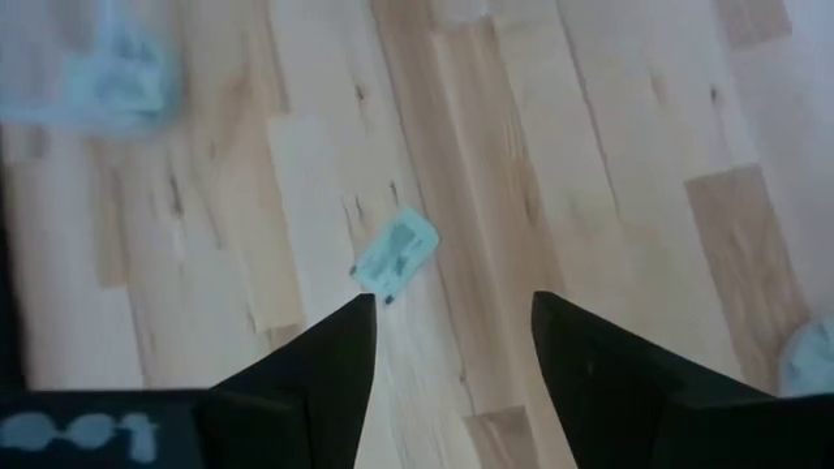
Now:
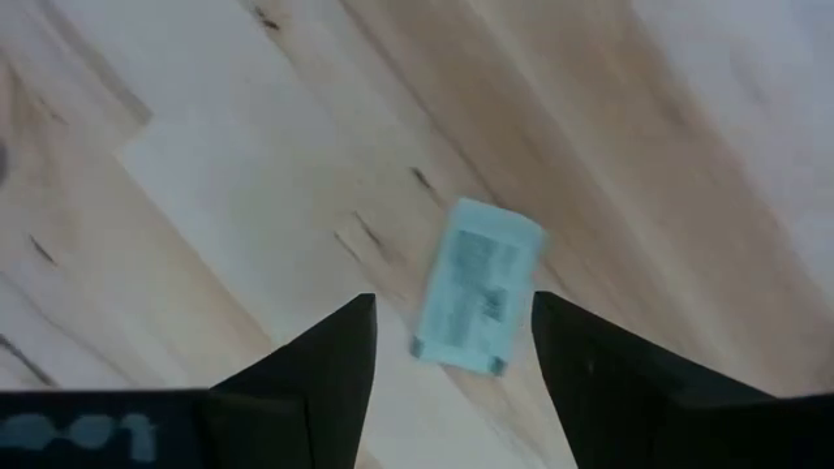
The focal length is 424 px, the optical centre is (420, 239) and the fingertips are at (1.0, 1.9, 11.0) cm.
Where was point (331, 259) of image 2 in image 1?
[335, 211]
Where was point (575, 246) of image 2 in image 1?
[453, 255]
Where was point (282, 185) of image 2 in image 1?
[331, 168]
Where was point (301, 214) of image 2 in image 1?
[333, 184]
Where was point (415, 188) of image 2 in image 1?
[388, 192]
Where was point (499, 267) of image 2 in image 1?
[411, 247]
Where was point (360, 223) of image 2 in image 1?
[356, 198]
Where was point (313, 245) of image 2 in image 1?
[331, 201]
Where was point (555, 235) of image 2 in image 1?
[446, 245]
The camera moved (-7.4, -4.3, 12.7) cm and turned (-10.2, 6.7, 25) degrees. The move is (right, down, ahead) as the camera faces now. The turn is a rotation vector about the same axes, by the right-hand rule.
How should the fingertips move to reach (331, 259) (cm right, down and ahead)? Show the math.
In image 1: (335, 211)
Lens distortion: small
Without the rotation = (335, 211) rotated by (10.2, -6.7, -25) degrees = (260, 186)
Disparity in y = 186 − 259 = -73 px
Pixels from centre = 186 − 239 = -53 px
Depth = (focal length × move down − pixels from centre × move ahead) / disparity = (424 × (-4.3) − (-53) × 12.7) / (-73) = (-1823.2 − (-673.1)) / (-73) = -1150.1 / (-73) = 15.8 cm
Right of the camera = (x − centre x) × depth / focal length = (331 − 420) × 15.8 / 424 = -3.3 cm
Down from the camera = (y − centre y) × depth / focal length = (259 − 239) × 15.8 / 424 = 0.7 cm
From the fingertips = (right, down, depth) − fingertips = (-3.3, 0.7, 15.8) − (1.0, 1.9, 11.0) = (-4.3, -1.2, 4.8) cm
Would closing now pinch that exact spot? no
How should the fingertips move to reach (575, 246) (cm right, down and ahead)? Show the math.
In image 1: (453, 255)
Lens distortion: small
Without the rotation = (453, 255) rotated by (10.2, -6.7, -25) degrees = (392, 177)
Disparity in x = 392 − 575 = -183 px
Pixels from centre = 392 − 420 = -28 px
Depth = (focal length × move right − pixels from centre × move ahead) / disparity = (424 × (-7.4) − (-28) × 12.7) / (-183) = (-3137.6 − (-355.6)) / (-183) = -2782 / (-183) = 15.2 cm
Right of the camera = (x − centre x) × depth / focal length = (575 − 420) × 15.2 / 424 = 5.6 cm
Down from the camera = (y − centre y) × depth / focal length = (246 − 239) × 15.2 / 424 = 0.3 cm
From the fingertips = (right, down, depth) − fingertips = (5.6, 0.3, 15.2) − (1.0, 1.9, 11.0) = (4.6, -1.6, 4.2) cm
Would closing now pinch that exact spot? no
